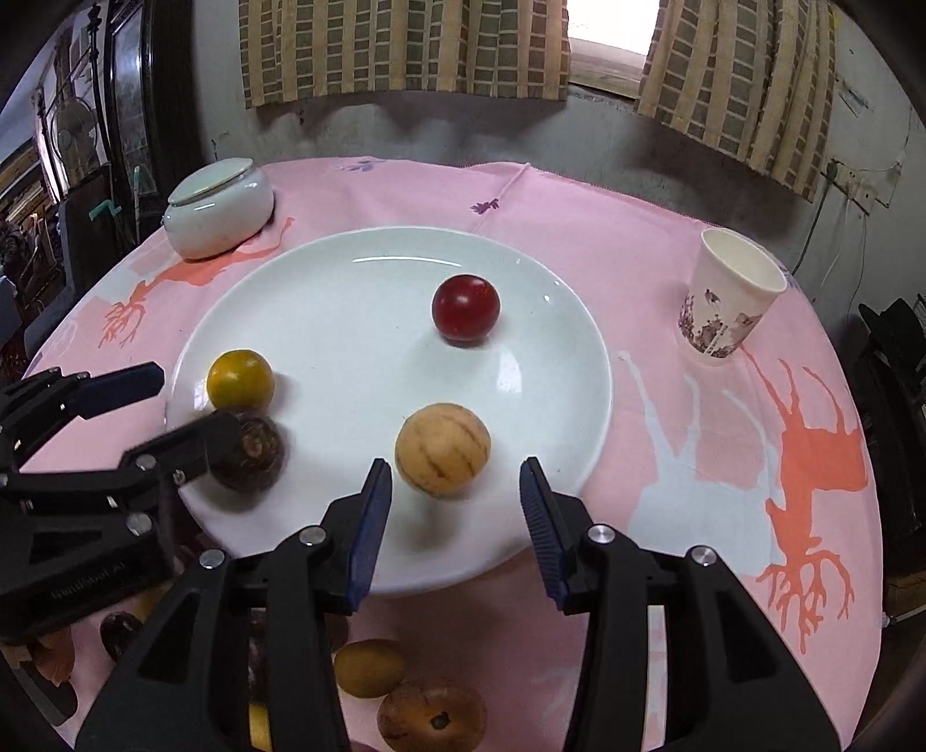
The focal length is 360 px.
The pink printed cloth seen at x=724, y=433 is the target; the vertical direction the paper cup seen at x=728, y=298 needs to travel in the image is down.
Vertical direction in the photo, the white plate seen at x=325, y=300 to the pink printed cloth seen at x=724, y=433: down.
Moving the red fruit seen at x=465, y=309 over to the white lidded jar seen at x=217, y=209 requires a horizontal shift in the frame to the left.
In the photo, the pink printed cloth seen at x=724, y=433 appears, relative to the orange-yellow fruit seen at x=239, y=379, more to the right.
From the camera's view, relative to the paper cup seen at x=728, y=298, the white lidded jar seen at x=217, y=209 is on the left.
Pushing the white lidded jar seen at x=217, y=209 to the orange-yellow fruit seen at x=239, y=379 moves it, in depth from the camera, closer
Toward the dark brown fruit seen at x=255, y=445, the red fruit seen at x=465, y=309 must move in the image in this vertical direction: down.
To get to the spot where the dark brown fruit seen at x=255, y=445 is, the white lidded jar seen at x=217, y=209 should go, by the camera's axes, 14.8cm right, 20.1cm down and 12.3cm back.
